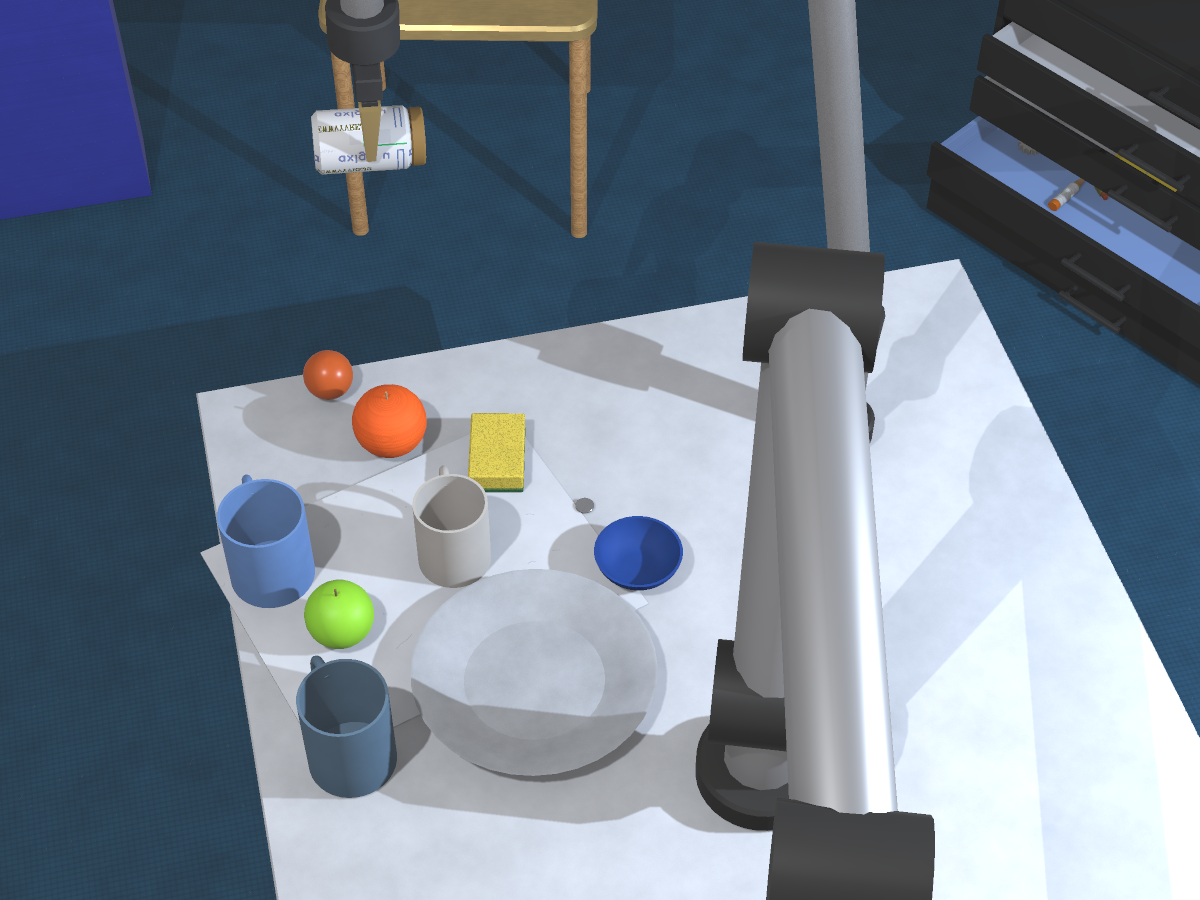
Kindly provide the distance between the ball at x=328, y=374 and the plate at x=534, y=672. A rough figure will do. I get 0.4 meters.
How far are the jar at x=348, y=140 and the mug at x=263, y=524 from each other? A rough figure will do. Somewhere around 0.4 meters.
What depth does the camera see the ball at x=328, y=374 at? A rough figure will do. Depth: 2.3 meters.
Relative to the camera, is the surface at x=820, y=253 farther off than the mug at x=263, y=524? No
